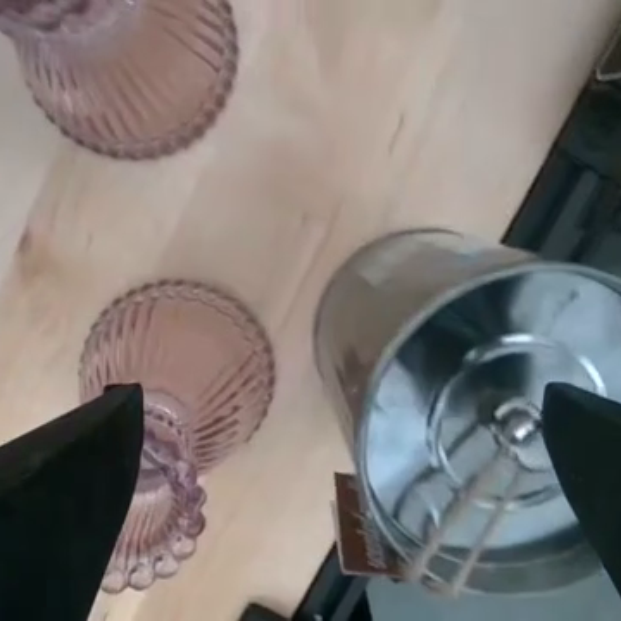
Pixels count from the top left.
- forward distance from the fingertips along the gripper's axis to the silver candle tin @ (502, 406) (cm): 1.3
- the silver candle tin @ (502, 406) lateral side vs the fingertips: right
